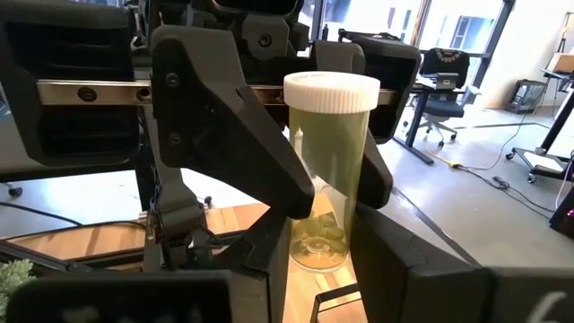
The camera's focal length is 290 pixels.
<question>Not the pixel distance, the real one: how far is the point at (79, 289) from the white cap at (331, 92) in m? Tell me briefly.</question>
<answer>Best guess: 0.06 meters.</answer>
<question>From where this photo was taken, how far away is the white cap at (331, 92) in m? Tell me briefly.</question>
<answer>Roughly 0.07 meters from the viewpoint.</answer>
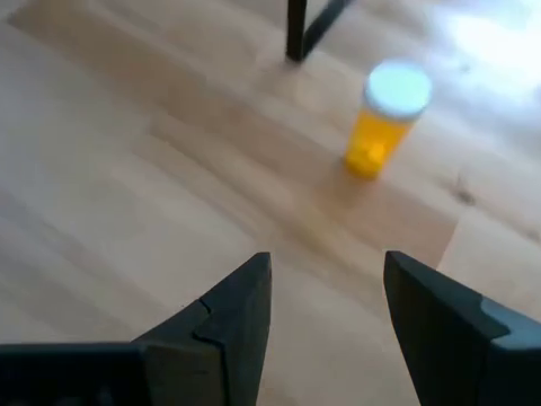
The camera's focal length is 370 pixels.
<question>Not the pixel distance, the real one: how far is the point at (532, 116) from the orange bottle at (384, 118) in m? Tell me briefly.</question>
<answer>Best guess: 0.14 meters.</answer>
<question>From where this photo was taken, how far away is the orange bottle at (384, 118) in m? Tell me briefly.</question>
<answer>Roughly 0.14 meters from the viewpoint.</answer>
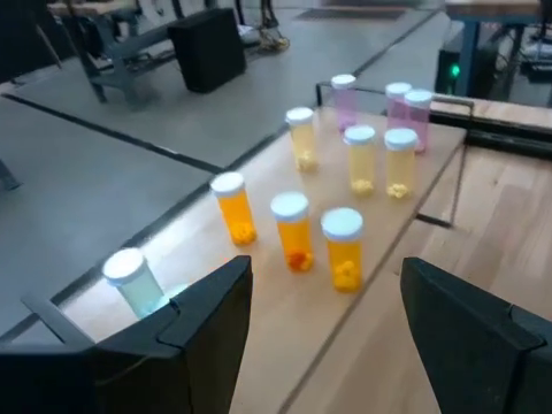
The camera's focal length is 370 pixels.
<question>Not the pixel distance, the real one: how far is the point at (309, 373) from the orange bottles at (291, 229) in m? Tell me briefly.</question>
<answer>Best guess: 0.09 meters.</answer>
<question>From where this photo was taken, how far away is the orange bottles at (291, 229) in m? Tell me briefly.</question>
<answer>Roughly 0.26 meters from the viewpoint.</answer>
